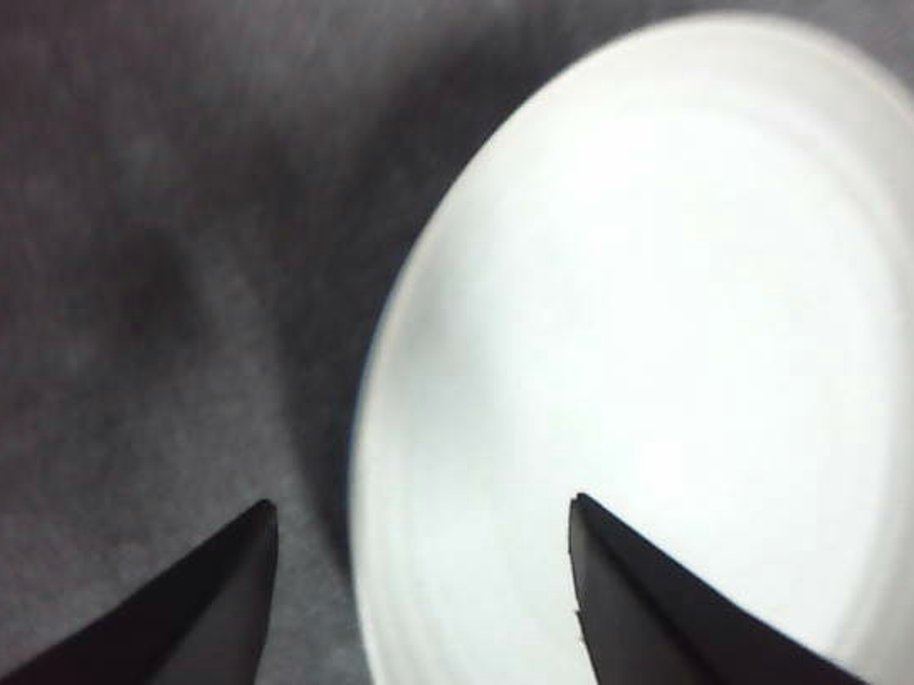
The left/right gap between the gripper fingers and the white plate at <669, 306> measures 6.3 centimeters to the right.
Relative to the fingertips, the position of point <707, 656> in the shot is lower.
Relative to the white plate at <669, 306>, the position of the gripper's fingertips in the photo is lower.
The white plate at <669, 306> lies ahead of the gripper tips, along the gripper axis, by 8.6 centimeters.
